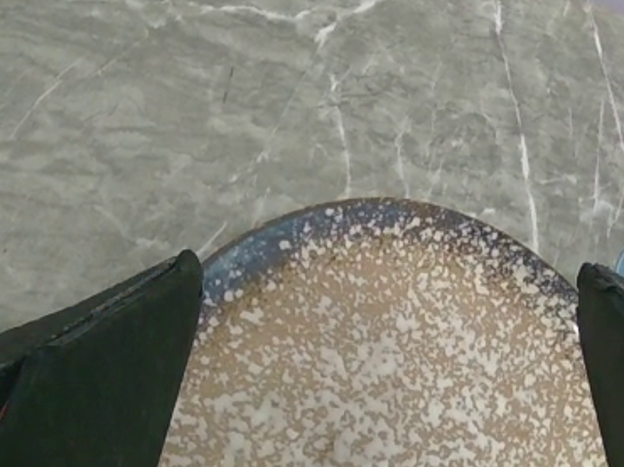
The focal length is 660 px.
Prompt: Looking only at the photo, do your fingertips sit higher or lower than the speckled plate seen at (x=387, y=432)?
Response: higher

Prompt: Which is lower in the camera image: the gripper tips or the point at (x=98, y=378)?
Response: the point at (x=98, y=378)

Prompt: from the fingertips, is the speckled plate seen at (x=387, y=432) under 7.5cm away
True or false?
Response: false

